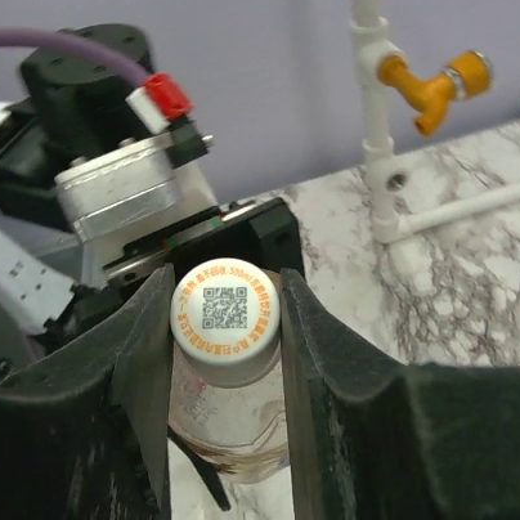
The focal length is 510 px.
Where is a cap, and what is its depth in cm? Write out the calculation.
Pixel: (227, 301)
Opposite edges: (225, 259), (225, 386)
Span in the image = 386 - 259 = 127 px
Actual span ≈ 3.3 cm
Depth = focal length * actual span / span in the image = 510 * 3.3 / 127 = 13.3 cm
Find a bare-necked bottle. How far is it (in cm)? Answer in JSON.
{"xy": [227, 411], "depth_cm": 15.3}
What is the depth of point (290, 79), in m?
0.743
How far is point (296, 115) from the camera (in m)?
0.787
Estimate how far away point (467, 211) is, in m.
0.697
